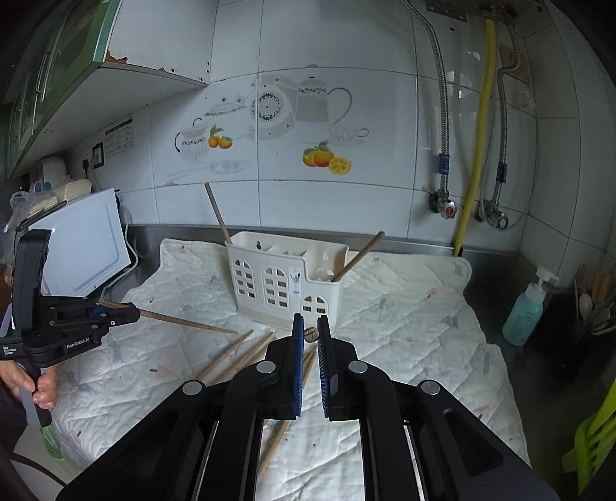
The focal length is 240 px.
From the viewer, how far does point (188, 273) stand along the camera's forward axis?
1.812ft

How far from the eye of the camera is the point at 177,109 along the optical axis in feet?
1.43

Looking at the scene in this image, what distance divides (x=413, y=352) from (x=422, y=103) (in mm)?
464

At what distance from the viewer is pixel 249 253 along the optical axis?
1.162ft

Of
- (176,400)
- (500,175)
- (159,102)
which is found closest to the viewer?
(176,400)

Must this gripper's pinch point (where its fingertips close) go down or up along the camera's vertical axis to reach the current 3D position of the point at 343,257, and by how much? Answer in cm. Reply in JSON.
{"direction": "up", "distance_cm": 4.3}

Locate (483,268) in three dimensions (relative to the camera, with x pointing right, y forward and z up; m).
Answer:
(0.412, 0.443, -0.014)

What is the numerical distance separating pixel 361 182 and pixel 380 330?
0.29 meters

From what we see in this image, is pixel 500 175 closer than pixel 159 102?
Yes

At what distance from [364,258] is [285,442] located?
0.37 metres

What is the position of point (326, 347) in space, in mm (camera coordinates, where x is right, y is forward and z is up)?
(8, 92, -35)

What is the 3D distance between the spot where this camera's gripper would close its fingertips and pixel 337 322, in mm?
273

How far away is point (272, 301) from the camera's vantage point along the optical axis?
380mm

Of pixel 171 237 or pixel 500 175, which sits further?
pixel 171 237

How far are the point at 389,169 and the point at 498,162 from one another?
24.8 centimetres

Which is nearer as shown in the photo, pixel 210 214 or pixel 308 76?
pixel 308 76

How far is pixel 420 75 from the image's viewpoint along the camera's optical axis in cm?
32.3

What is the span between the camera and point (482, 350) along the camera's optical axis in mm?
306

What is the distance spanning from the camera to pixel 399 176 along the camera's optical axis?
43.3cm

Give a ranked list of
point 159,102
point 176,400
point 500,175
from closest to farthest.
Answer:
point 176,400
point 500,175
point 159,102

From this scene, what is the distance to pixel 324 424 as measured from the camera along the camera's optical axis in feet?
0.77

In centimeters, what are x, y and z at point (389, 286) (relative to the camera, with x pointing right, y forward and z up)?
(17.8, 49.1, -5.2)

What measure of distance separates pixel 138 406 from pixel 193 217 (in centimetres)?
47.0

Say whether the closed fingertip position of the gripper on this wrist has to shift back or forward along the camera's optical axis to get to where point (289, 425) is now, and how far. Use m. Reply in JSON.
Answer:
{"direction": "forward", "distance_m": 0.106}

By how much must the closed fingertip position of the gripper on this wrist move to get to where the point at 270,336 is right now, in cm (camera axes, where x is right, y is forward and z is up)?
(-6.2, 24.4, -8.5)

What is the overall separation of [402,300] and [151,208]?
0.70 meters

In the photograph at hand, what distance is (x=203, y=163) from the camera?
1.612 feet
